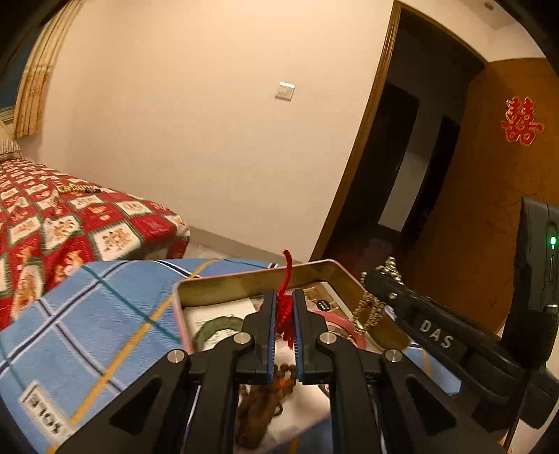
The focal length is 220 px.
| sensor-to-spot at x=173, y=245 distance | 0.416 meters |
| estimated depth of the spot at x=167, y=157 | 1.151 meters |
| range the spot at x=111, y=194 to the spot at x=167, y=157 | 0.890 meters |
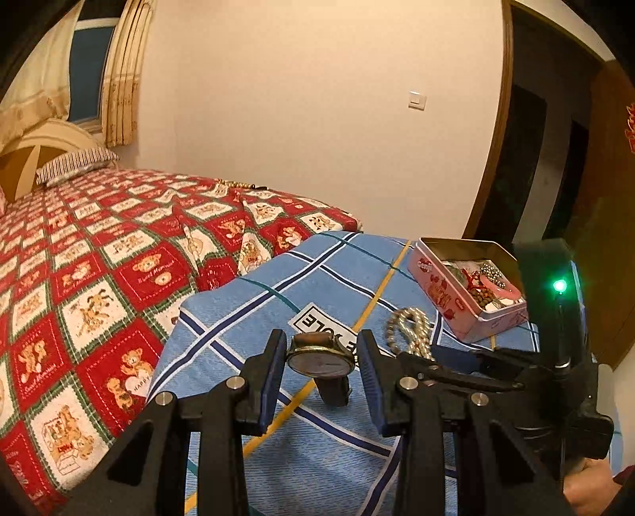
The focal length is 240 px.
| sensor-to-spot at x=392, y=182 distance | 1.254 meters |
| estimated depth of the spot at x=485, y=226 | 2.420 meters |
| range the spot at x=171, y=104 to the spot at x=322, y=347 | 2.412 meters |
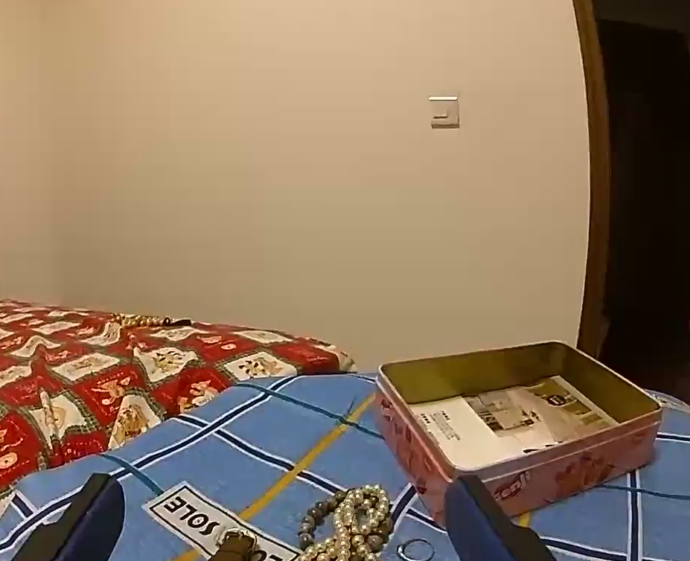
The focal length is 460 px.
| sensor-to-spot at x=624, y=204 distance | 2.456 meters |
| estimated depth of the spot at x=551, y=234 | 1.267 meters |
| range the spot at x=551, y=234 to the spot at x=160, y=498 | 1.287 meters |
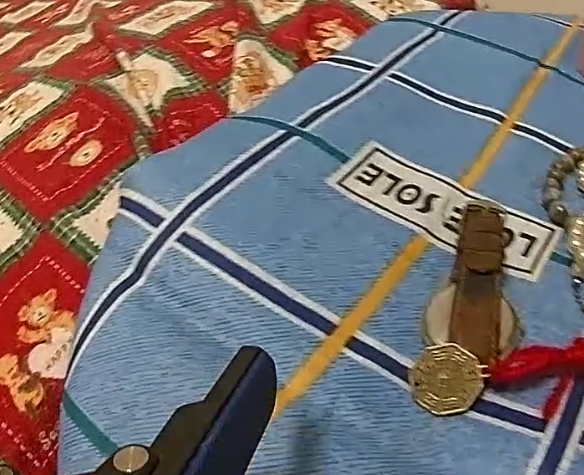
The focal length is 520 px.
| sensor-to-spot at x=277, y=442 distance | 0.144 meters |
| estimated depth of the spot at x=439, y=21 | 0.326 meters |
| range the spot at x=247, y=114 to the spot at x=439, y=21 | 0.166 meters |
